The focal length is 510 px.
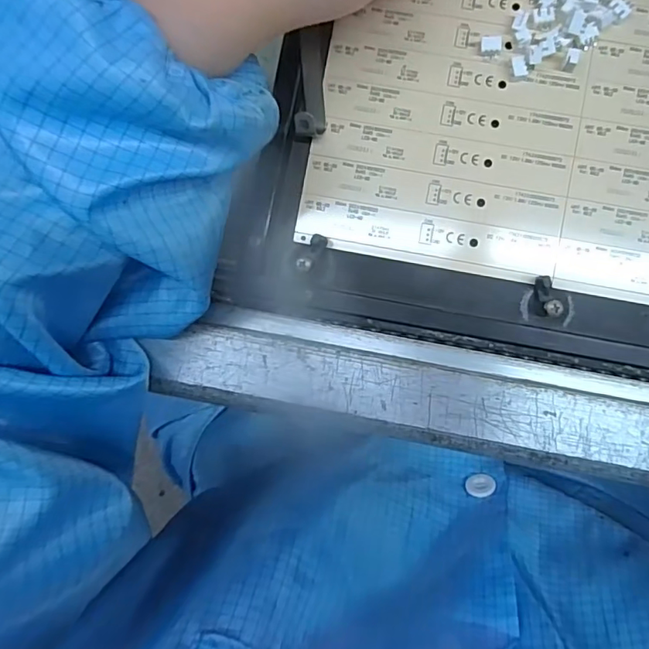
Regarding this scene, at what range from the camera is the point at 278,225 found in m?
0.259

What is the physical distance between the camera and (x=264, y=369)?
255mm

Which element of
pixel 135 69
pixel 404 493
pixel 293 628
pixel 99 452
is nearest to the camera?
pixel 135 69

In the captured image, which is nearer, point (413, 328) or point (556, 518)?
point (413, 328)

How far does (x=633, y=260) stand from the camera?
0.222 meters

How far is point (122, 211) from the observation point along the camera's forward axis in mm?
199

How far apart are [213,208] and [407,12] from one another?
0.138 metres

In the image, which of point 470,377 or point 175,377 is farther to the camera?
point 175,377

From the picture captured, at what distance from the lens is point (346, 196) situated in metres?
0.252

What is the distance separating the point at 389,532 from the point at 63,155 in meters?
0.247

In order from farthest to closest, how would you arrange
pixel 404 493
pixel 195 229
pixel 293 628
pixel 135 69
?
pixel 404 493 > pixel 293 628 > pixel 195 229 > pixel 135 69

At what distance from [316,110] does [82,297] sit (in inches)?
5.27

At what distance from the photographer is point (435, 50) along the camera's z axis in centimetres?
23.7

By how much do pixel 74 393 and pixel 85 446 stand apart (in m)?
0.062

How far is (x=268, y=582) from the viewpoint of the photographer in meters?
0.247

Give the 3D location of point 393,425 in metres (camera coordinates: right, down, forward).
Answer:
(0.035, 0.046, 0.243)

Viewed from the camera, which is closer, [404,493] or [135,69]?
[135,69]

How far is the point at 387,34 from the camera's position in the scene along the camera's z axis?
242mm

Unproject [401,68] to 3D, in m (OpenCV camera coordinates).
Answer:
(0.040, -0.130, 0.241)

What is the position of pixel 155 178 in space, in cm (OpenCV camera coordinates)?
(-5.7, -5.4, 19.1)

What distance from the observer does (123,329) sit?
0.258 metres

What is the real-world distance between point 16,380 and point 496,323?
0.198m

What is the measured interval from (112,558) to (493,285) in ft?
0.668
